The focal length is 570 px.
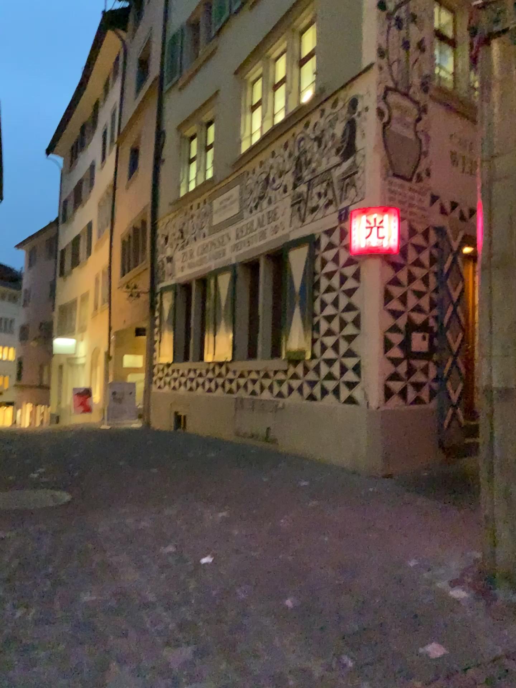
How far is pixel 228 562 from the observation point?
3.50 m

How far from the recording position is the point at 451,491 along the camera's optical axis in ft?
16.2

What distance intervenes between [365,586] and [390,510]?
140cm

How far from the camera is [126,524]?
4.13 meters

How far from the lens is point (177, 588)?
3096mm

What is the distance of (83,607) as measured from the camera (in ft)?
9.28

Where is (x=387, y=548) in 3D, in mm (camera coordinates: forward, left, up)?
(3734, -854, -1390)

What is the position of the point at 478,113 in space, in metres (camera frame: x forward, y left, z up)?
(3.51, -1.37, 1.38)

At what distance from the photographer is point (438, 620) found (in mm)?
2805

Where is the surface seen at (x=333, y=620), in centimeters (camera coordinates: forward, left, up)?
(280, -38, -140)

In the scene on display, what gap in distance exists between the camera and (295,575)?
3316 mm

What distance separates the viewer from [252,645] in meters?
2.56

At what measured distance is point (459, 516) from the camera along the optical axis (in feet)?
14.2

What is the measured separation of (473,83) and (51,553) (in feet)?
12.8
